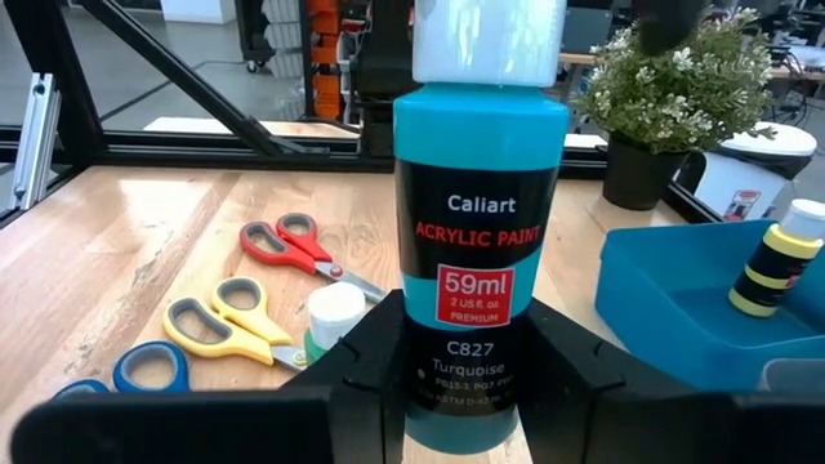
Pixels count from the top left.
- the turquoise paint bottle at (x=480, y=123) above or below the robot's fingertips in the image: above
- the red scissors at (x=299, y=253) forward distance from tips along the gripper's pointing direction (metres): 0.251
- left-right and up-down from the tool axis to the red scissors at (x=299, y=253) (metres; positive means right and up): -0.115, -0.091
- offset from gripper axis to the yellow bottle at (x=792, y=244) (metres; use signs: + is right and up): +0.276, -0.061
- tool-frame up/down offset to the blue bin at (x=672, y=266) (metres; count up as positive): -0.096
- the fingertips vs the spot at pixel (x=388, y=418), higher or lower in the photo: higher
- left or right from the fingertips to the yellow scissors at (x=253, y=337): left
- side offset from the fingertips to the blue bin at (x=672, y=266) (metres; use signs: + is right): +0.213
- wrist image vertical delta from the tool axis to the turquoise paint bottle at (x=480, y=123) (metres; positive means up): +0.049
